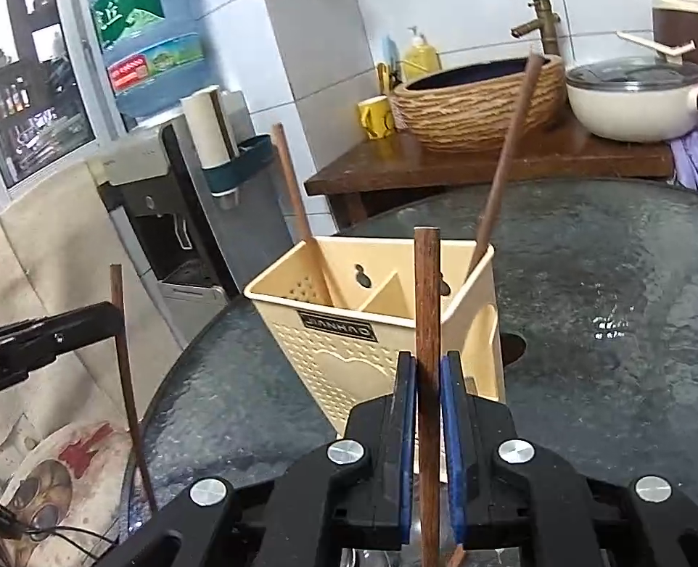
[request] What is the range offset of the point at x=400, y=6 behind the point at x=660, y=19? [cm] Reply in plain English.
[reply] Behind the point at x=660, y=19, at a greater camera distance, sits the point at x=400, y=6, by 45.0 cm.
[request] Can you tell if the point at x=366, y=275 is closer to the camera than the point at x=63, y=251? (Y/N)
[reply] Y
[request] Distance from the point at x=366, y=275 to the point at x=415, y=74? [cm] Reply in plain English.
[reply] The point at x=415, y=74 and the point at x=366, y=275 sit about 101.4 cm from each other.
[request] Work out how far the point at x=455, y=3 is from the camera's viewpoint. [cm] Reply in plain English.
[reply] From where the picture was taken, the point at x=455, y=3 is about 101.7 cm away.
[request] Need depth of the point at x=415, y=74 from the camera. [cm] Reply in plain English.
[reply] The point at x=415, y=74 has a depth from the camera of 112.7 cm.
